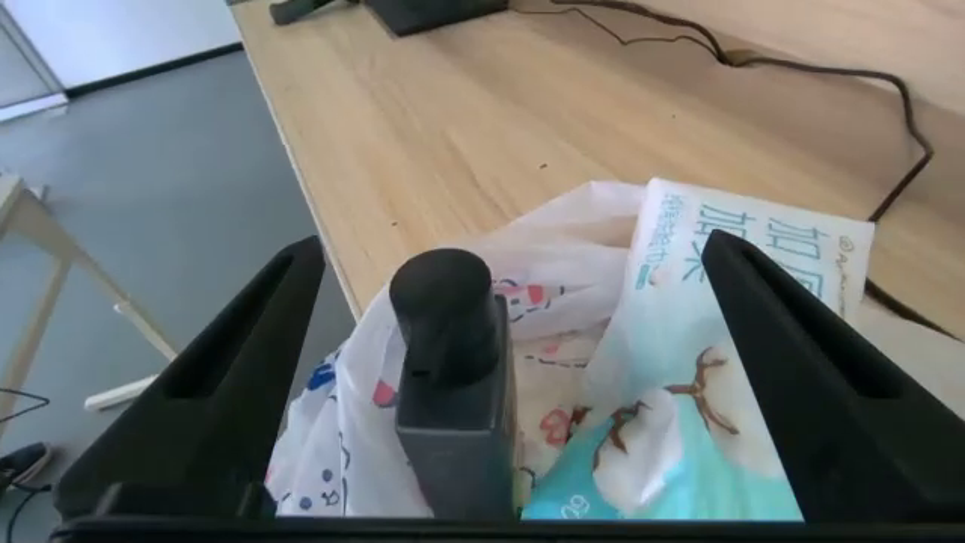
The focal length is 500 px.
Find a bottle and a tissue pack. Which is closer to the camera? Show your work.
Bottle: at (448, 377), depth ≈ 13.8 cm
Tissue pack: at (658, 362), depth ≈ 17.9 cm
Compare the depths: 13.8 < 17.9
Closer: bottle
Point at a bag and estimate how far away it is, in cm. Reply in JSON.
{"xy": [340, 438], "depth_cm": 19.4}
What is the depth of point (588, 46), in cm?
61.8
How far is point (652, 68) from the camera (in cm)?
55.7
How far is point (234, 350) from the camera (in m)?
0.087
